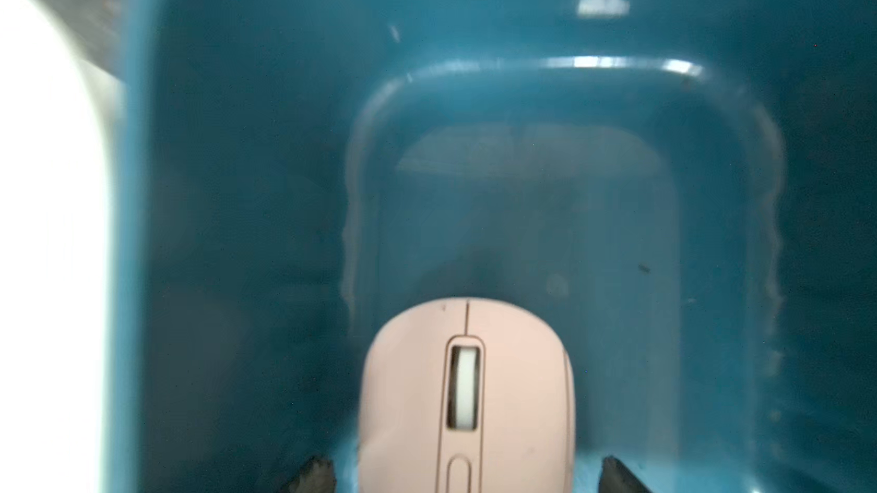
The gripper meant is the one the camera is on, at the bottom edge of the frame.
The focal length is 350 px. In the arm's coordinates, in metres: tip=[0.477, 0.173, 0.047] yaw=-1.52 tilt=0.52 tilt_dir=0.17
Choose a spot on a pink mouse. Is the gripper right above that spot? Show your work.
Pink mouse: at (467, 420)
Where the gripper would land: (471, 472)
Gap right in the picture ≈ -0.001 m
Gap up in the picture ≈ 0.015 m
Picture right, in the arm's axes = (cos(yaw), sin(yaw)) = (cos(-1.52), sin(-1.52)) = (0.051, -0.999)
Picture up, in the arm's axes = (-sin(yaw), cos(yaw)) = (0.999, 0.051)
Move = gap right × picture right + gap up × picture up = -0.001 × (0.051, -0.999) + 0.015 × (0.999, 0.051) = (0.015, 0.002) m
Goal = tip + move = (0.477, 0.173) + (0.015, 0.002) = (0.492, 0.175) m
Length of the move = √(0.015² + 0.002²) = 0.015 m
Lined up (within 0.02 m)? 0.015 < 0.02, so yes
